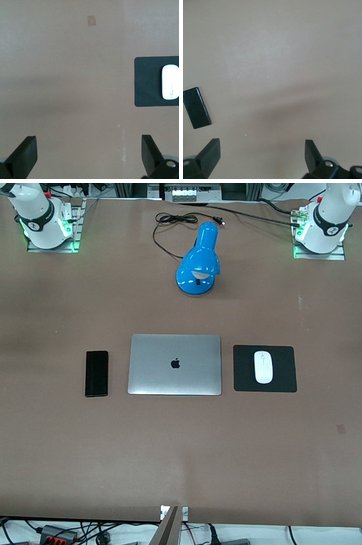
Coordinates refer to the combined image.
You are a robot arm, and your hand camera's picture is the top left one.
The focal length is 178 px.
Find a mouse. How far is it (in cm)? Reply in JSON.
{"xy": [171, 81], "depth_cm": 55.8}
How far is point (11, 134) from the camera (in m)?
0.592
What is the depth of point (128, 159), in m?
0.605
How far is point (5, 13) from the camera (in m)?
0.533
